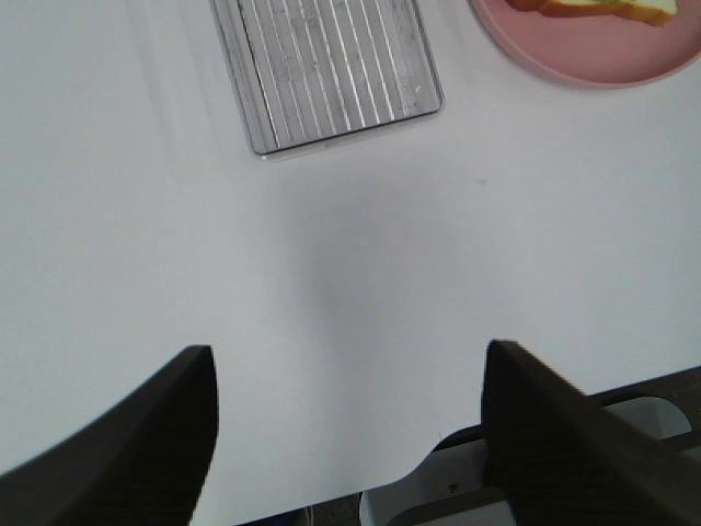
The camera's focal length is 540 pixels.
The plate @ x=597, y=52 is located 388mm from the end effector's fingertips.
